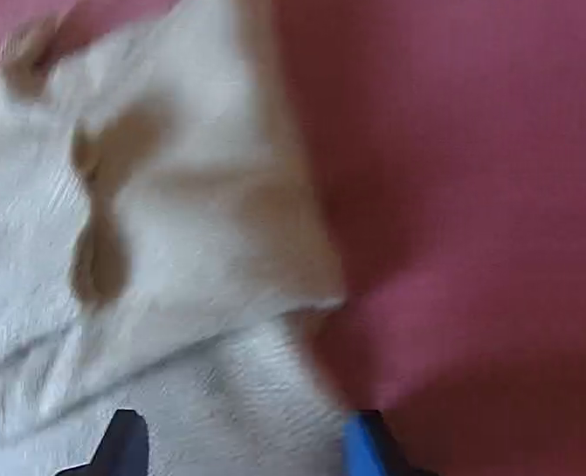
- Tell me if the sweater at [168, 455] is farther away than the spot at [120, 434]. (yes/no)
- Yes
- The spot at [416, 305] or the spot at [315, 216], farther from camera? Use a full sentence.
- Between the spot at [416, 305] and the spot at [315, 216], the more distant from the lens is the spot at [315, 216].
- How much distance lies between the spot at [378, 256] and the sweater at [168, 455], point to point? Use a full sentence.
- The vector from the spot at [378, 256] to the sweater at [168, 455] has a length of 8.4 centimeters.
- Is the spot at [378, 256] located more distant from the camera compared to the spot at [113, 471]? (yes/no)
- Yes
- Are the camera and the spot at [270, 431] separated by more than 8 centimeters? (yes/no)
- Yes
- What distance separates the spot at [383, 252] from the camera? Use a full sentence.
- From where the picture was taken, the spot at [383, 252] is about 14.9 centimeters away.
